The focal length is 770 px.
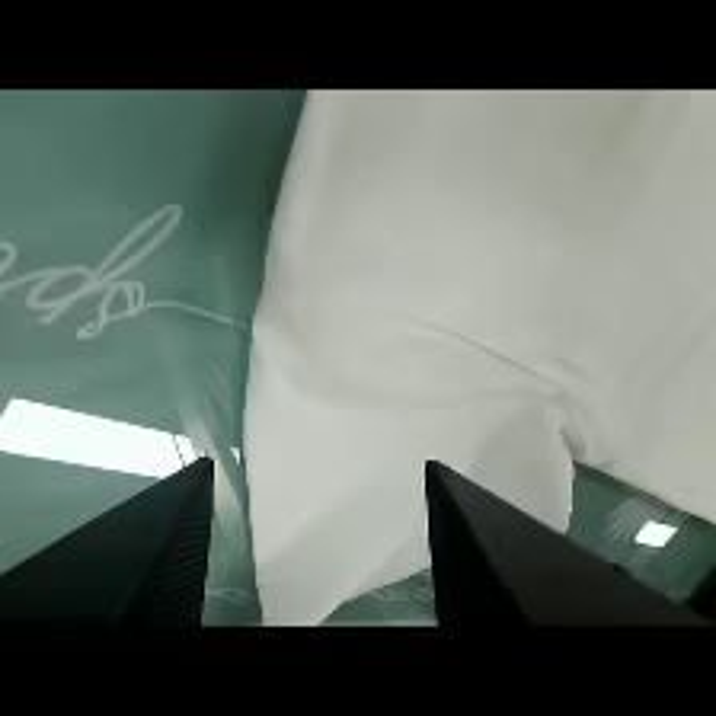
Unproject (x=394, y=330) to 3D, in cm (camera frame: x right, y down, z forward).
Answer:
(2.2, -1.4, 28.0)

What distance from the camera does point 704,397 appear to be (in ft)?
1.561

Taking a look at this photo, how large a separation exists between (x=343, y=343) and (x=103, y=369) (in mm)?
85

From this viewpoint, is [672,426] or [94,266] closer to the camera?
[94,266]

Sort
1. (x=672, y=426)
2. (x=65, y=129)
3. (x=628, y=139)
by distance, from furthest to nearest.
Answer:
(x=672, y=426)
(x=628, y=139)
(x=65, y=129)

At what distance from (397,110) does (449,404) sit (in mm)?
136

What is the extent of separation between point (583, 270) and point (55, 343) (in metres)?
0.220

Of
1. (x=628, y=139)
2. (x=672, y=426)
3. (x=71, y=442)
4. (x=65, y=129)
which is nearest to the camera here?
(x=65, y=129)

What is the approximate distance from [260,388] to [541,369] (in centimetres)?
15.0

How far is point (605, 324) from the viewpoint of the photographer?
1.189 feet

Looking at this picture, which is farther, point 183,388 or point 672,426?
point 672,426

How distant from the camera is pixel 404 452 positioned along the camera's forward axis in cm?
32.9

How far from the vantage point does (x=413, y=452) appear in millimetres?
333

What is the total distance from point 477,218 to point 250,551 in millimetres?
157

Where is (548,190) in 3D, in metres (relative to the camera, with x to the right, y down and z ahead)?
(0.080, -0.067, 0.287)

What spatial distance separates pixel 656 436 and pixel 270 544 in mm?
271

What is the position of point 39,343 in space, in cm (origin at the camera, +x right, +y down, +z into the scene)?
(-7.8, -0.7, 20.5)

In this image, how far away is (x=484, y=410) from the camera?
1.129 ft

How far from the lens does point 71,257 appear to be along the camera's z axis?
197mm

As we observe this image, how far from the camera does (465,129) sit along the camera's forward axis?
0.816ft

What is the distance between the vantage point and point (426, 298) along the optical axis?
0.281 meters

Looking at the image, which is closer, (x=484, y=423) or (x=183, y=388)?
(x=183, y=388)

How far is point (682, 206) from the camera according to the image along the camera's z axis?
13.47 inches
